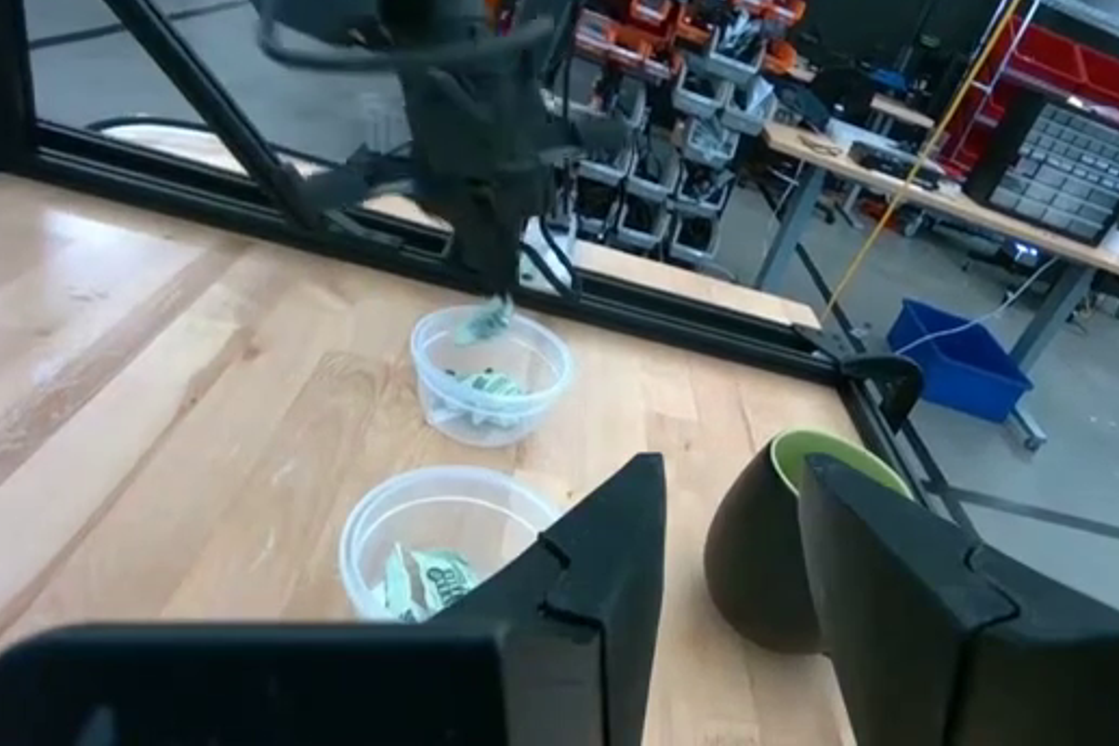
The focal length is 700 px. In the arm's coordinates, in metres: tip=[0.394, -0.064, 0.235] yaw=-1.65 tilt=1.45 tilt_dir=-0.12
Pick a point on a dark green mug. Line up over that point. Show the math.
Dark green mug: pixel (756, 569)
Going straight down, the gripper lands: below the image
Offset right in the image ≈ 0.098 m
Offset up in the image ≈ 0.180 m
Image right, in the arm's axes = (cos(yaw), sin(yaw)) = (cos(-1.65), sin(-1.65)) = (-0.079, -0.997)
Image up, in the arm's axes = (-sin(yaw), cos(yaw)) = (0.997, -0.079)
Move = offset right × image right + offset up × image up = 0.098 × (-0.079, -0.997) + 0.180 × (0.997, -0.079) = (0.172, -0.112) m
Goal = tip + move = (0.394, -0.064) + (0.172, -0.112) = (0.566, -0.176) m
Length of the move = √(0.172² + (-0.112)²) = 0.205 m
Lined up before moving (within 0.02 m)? 0.205 ≥ 0.02, so no
